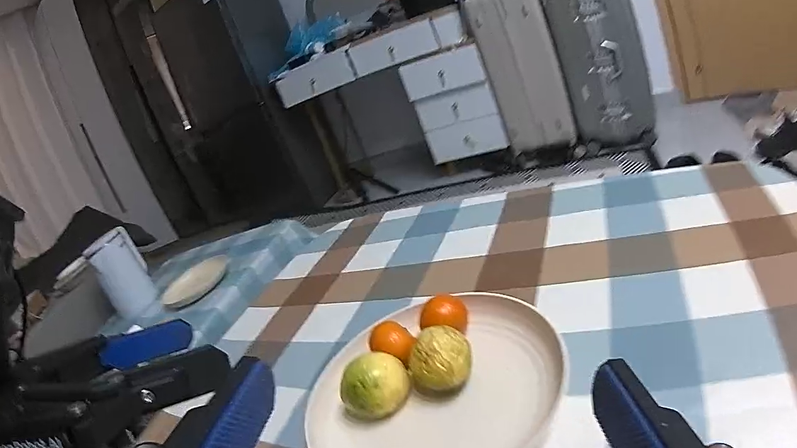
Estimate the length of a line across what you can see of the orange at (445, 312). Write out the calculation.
Actual size ≈ 3.6 cm
Edge pixels: (422, 310), (467, 314)
Apparent size = sqrt((467 - 422)^2 + (314 - 310)^2) = 45 px
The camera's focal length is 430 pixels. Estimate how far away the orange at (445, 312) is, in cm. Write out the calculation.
Depth = focal length * actual size / apparent size = 430 * 3.6 / 45 = 34.4 cm
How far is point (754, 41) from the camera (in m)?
1.617
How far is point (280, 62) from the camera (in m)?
2.065
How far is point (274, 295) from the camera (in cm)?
56.3
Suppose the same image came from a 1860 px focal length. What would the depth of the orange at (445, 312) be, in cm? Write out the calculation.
Depth = focal length * actual size / apparent size = 1860 * 3.6 / 45 = 148.8 cm
